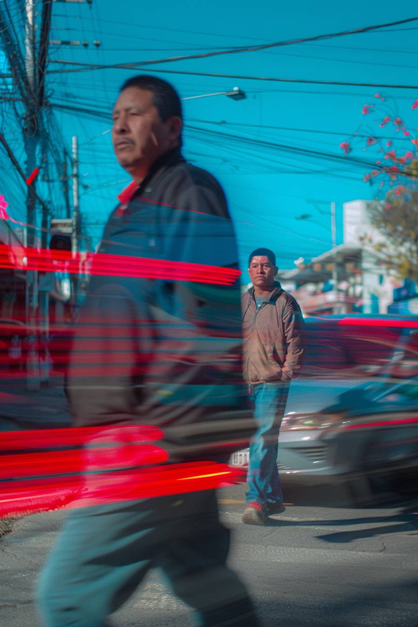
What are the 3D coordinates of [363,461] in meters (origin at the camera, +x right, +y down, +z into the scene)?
(1.03, 0.99, 4.29)

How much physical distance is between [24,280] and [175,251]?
921 cm

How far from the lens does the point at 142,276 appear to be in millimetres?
1500

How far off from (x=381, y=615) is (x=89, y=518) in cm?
170

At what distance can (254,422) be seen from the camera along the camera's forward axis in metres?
1.89

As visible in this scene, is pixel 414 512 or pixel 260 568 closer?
pixel 260 568

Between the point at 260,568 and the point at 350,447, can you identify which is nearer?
the point at 260,568

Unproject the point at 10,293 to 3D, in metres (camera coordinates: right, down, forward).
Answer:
(-3.68, -0.37, 11.83)

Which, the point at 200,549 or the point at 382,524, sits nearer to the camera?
the point at 200,549

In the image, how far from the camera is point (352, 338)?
500 centimetres

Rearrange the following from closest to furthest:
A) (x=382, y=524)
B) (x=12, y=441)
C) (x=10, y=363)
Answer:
1. (x=12, y=441)
2. (x=382, y=524)
3. (x=10, y=363)

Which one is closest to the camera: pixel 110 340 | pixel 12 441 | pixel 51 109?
pixel 110 340

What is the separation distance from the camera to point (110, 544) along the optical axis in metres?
1.47

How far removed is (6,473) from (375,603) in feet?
5.44

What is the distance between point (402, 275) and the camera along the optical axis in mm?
5238

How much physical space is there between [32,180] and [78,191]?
2.90ft

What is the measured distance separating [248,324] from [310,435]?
2.85 ft

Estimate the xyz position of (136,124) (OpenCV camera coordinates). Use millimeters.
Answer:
(-189, -492, 1663)

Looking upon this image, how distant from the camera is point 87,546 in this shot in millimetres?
1453

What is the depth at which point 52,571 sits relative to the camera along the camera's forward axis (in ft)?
4.83

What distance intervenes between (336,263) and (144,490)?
347 cm

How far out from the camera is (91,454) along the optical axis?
150 centimetres

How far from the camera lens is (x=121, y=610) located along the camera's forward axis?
2.63 m
